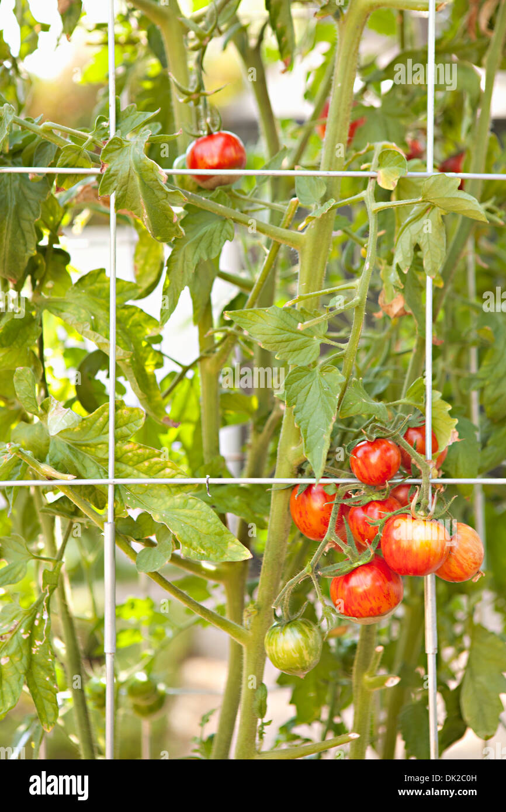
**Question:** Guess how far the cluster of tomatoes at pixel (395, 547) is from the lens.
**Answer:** 66.3 centimetres

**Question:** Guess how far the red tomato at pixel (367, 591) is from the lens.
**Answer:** 67.5 centimetres

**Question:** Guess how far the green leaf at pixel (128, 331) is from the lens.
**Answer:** 75.2 centimetres

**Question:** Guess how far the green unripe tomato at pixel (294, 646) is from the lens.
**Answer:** 68.1 centimetres

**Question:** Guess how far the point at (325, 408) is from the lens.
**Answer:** 64.3 centimetres

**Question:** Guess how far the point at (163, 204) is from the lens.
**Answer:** 67.1 centimetres

